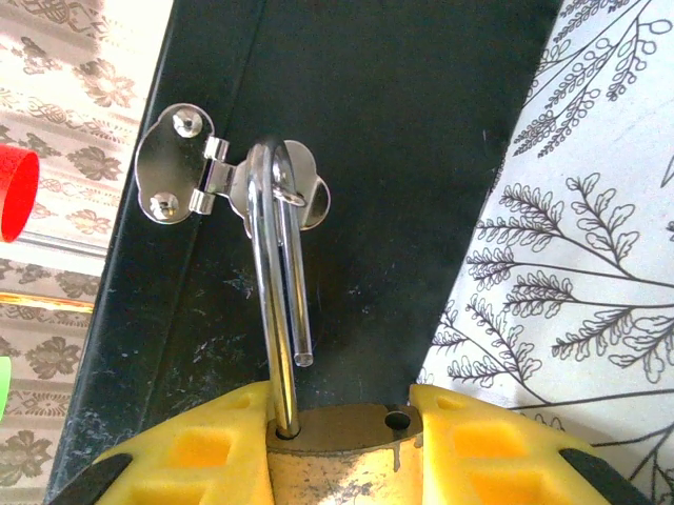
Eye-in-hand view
camera-nearest of the surface at column 16, row 370 and the brass padlock @ column 337, row 450: the brass padlock @ column 337, row 450
estimated depth of the surface at column 172, row 81: 8.2 cm
more remote of the surface at column 340, row 20 and the surface at column 35, row 440: the surface at column 35, row 440
the hasp @ column 200, row 178 camera depth: 8.6 cm
closer: the shackle @ column 276, row 284 or the surface at column 519, row 122: the shackle @ column 276, row 284
